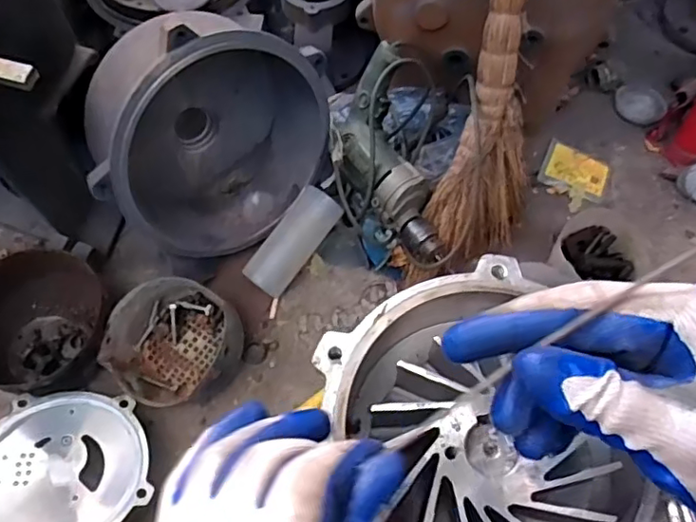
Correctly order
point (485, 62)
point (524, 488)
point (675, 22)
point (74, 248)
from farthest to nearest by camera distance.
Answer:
point (675, 22) > point (74, 248) > point (485, 62) > point (524, 488)

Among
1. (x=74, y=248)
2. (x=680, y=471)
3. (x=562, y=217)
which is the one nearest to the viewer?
(x=680, y=471)

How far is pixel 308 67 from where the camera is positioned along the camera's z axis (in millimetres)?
788

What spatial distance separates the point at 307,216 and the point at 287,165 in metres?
0.122

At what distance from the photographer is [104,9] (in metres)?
0.959

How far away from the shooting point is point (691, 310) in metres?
0.218

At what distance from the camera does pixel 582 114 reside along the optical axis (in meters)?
1.044

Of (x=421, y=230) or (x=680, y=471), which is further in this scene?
(x=421, y=230)

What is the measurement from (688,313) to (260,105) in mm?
795

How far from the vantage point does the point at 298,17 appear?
95.6 centimetres

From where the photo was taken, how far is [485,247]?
0.864 meters

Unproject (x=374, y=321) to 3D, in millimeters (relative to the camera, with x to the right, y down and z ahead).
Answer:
(17, 38, 374)

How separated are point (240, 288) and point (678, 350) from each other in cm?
72.5

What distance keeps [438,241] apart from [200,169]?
394mm

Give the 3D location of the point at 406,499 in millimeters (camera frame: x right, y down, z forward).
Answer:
(32, 131, 323)

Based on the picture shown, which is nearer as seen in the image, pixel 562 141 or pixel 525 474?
pixel 525 474

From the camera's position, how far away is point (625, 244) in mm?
834

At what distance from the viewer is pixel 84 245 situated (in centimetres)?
86.5

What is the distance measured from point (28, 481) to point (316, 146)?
57.2cm

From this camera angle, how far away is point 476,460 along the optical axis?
335mm

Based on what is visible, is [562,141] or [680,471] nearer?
[680,471]

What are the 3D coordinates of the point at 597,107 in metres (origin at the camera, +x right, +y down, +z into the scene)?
(0.446, -0.274, 1.051)

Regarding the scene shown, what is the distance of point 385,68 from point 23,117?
0.470 metres
